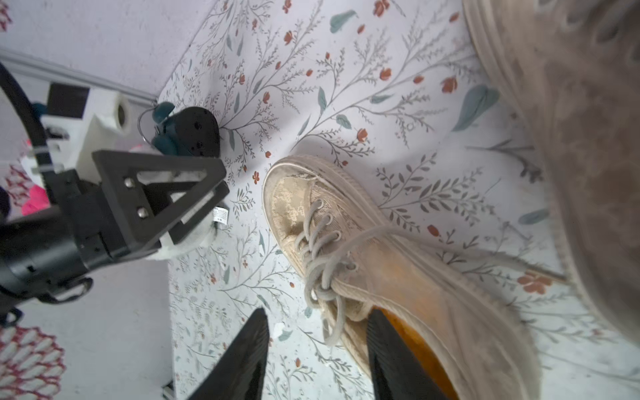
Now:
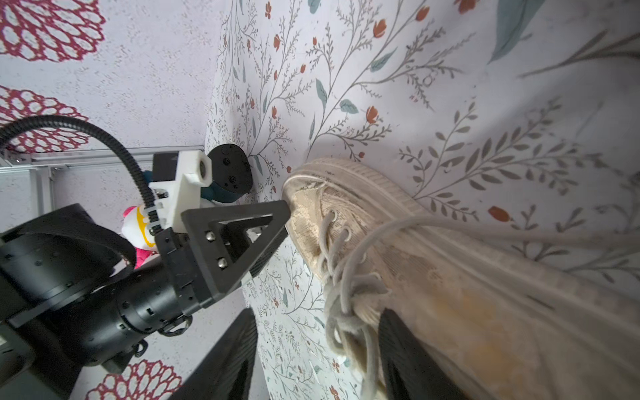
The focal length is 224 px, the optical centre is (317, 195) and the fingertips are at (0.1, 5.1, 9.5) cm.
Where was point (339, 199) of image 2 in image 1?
[328, 193]
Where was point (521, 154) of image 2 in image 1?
[455, 195]
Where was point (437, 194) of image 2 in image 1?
[397, 208]
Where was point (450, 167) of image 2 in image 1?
[410, 191]
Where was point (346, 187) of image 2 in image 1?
[335, 186]
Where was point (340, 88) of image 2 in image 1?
[340, 104]
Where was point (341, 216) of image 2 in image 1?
[327, 205]
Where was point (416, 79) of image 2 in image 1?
[402, 122]
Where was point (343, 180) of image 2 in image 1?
[333, 179]
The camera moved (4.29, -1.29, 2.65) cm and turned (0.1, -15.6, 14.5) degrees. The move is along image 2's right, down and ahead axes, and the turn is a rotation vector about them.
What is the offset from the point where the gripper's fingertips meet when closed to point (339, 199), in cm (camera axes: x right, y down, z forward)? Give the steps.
In image 1: (328, 193)
Lens distortion: small
Corrected for the turn = (328, 193) rotated by (-0.1, 15.6, -14.5) degrees = (390, 182)
Shift in x = 390 − 339 = 51 px
Pixels from centre = 390 − 317 = 73 px
Depth = (focal length × move right − pixels from centre × move ahead) / shift = (224 × 4.29 − 73 × 2.65) / 51 = (960.96 − 193.45) / 51 = 767.51 / 51 = 15.0 cm
Right of the camera = (x − centre x) × depth / focal length = (339 − 317) × 15.0 / 224 = 1.5 cm
Down from the camera = (y − centre y) × depth / focal length = (199 − 195) × 15.0 / 224 = 0.3 cm
Offset = (right, down, depth) − fingertips = (1.5, 0.3, 15.0) − (0.1, 5.1, 9.5) = (1.4, -4.8, 5.5) cm
Would the fingertips close on that exact spot? no
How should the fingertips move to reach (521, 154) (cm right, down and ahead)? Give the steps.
In image 1: (455, 195)
Lens distortion: small
Corrected for the turn = (455, 195) rotated by (-0.1, 15.6, -14.5) degrees = (552, 143)
Shift in x = 552 − 521 = 31 px
Pixels from centre = 552 − 317 = 235 px
Depth = (focal length × move right − pixels from centre × move ahead) / shift = (224 × 4.29 − 235 × 2.65) / 31 = (960.96 − 622.75) / 31 = 338.21 / 31 = 10.9 cm
Right of the camera = (x − centre x) × depth / focal length = (521 − 317) × 10.9 / 224 = 9.9 cm
Down from the camera = (y − centre y) × depth / focal length = (154 − 195) × 10.9 / 224 = -2.0 cm
Offset = (right, down, depth) − fingertips = (9.9, -2.0, 10.9) − (0.1, 5.1, 9.5) = (9.8, -7.1, 1.4) cm
Would the fingertips close on that exact spot? no
